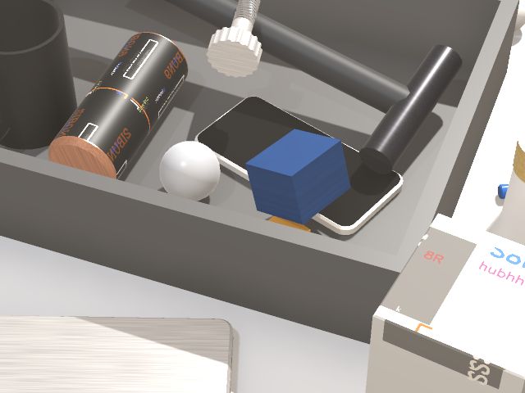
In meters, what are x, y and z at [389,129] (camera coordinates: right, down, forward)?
(0.090, -0.047, 0.849)

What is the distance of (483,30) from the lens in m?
0.924

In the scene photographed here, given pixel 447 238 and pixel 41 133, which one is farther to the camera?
pixel 41 133

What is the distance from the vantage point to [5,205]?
31.84 inches

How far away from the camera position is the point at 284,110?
923 millimetres

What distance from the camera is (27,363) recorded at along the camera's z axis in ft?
2.432

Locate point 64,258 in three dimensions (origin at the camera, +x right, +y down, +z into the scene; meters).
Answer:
(-0.135, 0.042, 0.819)

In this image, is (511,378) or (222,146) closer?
(511,378)

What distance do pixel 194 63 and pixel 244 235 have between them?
0.866ft

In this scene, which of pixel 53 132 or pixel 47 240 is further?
pixel 53 132

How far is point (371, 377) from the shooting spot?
21.53 inches

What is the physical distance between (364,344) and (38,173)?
23.6 centimetres

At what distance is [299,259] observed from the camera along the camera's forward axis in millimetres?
735

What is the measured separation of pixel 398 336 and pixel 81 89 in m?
0.490

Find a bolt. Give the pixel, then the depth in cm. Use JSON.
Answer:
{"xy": [237, 43], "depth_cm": 84.9}

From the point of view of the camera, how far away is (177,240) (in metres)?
0.766

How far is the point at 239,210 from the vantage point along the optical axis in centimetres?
84.7

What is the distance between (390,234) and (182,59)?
0.213 metres

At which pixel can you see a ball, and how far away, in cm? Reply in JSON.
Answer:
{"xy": [189, 170], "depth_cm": 82.3}
